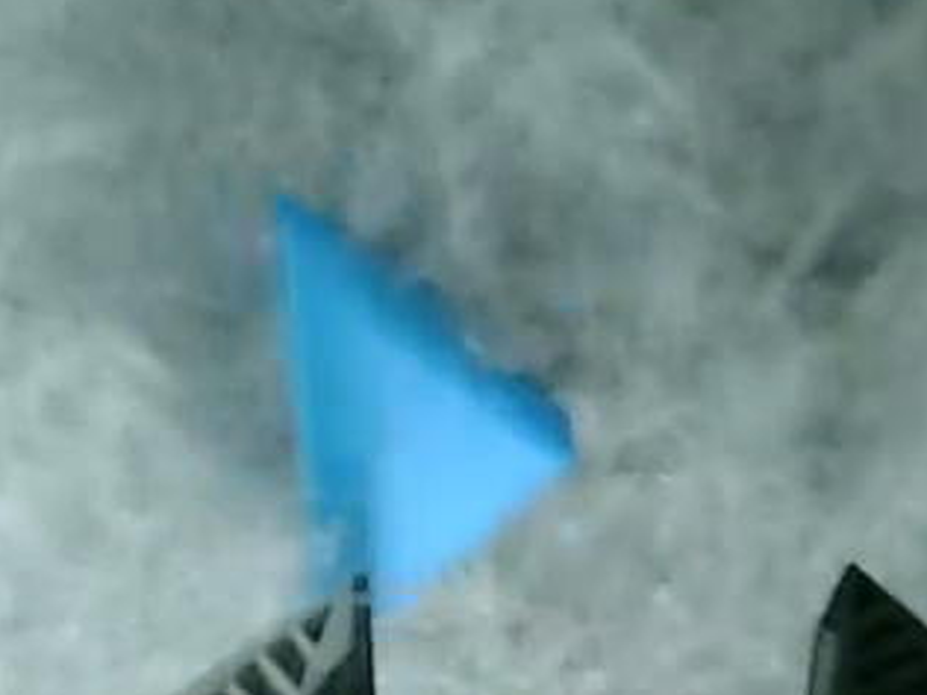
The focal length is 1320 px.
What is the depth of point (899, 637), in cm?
11.3
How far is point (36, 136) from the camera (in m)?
0.11
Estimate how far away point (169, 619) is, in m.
0.13
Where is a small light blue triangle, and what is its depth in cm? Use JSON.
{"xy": [410, 431], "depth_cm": 11.8}
